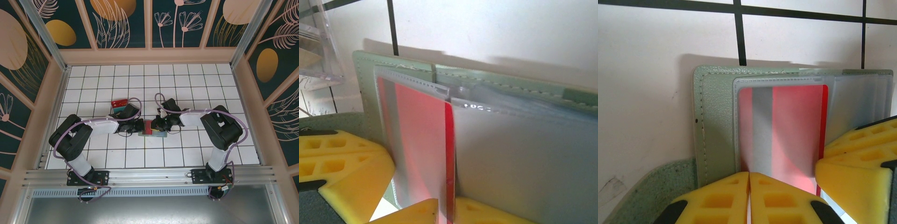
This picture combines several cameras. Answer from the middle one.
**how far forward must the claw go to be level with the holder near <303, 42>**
8.1 centimeters

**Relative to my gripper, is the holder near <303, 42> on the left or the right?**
left

